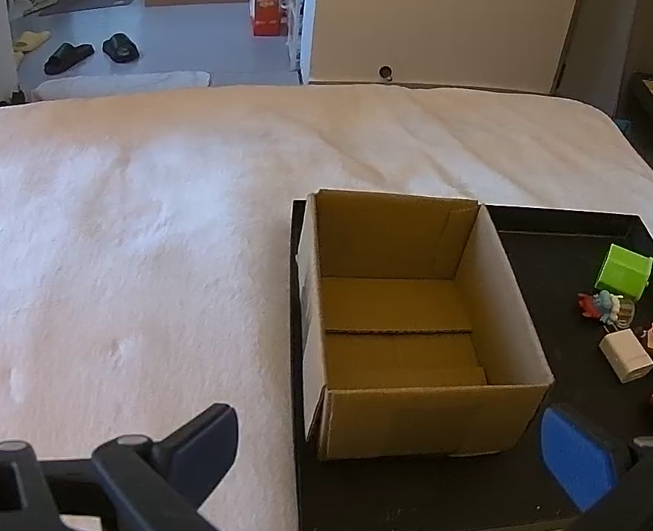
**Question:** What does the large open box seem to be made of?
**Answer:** It seems to be made of cardboard.

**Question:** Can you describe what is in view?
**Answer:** An open, empty container sits on a black tray, on a wide surface covered with a pale, soft cloth. A few small items, including something bright green and a little pale block, lie on the right side of the tray, and the gripper's dark fingers show along the bottom. In the background there are some slippers on the floor.

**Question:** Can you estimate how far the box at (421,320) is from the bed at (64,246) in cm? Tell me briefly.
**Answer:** 39 cm

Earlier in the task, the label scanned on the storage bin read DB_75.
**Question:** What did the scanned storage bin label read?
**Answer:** The label read DB_75.

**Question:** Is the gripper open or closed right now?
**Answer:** The gripper is open, with its two fingers spread wide apart.

